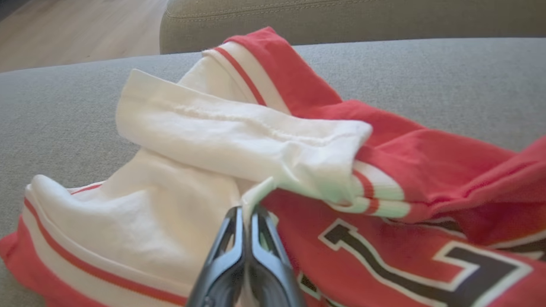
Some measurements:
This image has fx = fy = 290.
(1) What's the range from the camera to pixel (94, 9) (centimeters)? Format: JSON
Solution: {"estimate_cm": 161.8}
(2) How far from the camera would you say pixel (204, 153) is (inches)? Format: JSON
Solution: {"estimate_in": 5.2}
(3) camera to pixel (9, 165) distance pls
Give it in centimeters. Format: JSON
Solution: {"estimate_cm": 20.6}
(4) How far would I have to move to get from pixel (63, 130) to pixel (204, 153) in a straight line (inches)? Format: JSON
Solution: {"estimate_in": 6.5}
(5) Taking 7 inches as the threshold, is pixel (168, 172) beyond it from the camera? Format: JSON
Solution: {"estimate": false}
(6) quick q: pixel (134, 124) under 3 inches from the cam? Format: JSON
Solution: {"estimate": false}
